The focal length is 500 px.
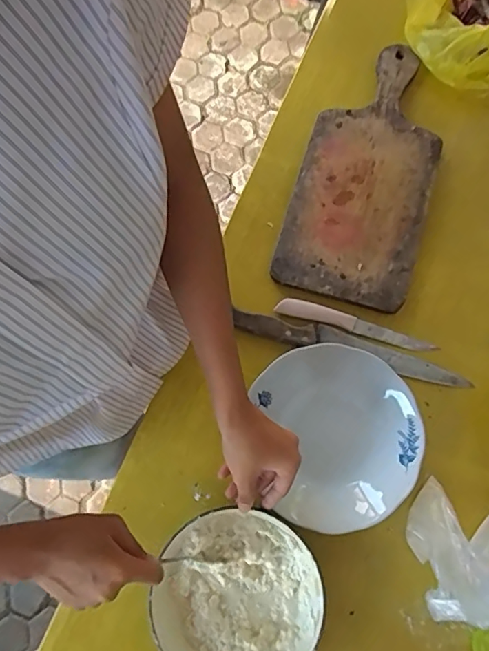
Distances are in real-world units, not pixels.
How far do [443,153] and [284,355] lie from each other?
34.5cm

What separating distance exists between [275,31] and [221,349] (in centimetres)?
150.9

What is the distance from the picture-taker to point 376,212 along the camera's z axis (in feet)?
2.09

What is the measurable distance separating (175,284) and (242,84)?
1338 millimetres

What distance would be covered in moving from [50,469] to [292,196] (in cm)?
43.6

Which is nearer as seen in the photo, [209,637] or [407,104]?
[209,637]

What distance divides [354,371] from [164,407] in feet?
0.73

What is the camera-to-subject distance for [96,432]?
50.3 centimetres

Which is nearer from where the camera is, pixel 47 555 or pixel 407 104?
pixel 47 555

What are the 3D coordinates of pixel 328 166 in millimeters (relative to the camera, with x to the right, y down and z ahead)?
(109, -205, 651)

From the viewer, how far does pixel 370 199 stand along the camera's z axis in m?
0.64

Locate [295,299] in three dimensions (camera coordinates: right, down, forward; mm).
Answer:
(63, -33, 618)

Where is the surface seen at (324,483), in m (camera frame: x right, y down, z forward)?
(0.090, 0.179, 0.569)

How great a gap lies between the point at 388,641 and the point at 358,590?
5.8 centimetres

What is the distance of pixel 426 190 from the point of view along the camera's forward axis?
0.64 m

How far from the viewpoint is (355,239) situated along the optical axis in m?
0.62

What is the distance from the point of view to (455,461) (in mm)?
581

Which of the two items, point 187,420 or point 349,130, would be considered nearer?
point 187,420

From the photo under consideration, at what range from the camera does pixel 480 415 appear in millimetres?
586

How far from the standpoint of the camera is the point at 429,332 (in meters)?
0.61

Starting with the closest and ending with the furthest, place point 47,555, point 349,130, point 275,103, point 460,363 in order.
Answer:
point 47,555 → point 460,363 → point 349,130 → point 275,103

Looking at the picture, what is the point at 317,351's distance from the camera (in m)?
0.59

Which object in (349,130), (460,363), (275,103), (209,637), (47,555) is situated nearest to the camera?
(47,555)
